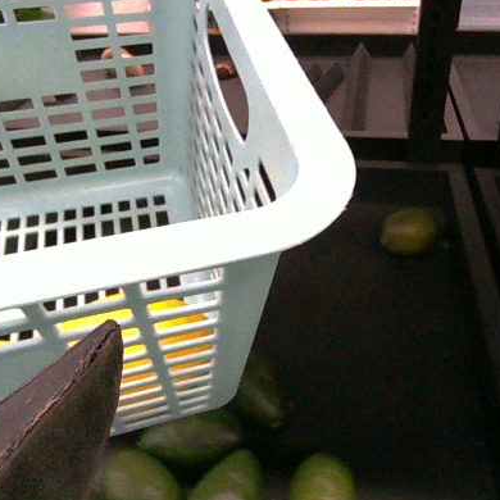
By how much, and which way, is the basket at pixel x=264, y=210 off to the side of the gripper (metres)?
left by 0.015
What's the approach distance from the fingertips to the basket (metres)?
0.056
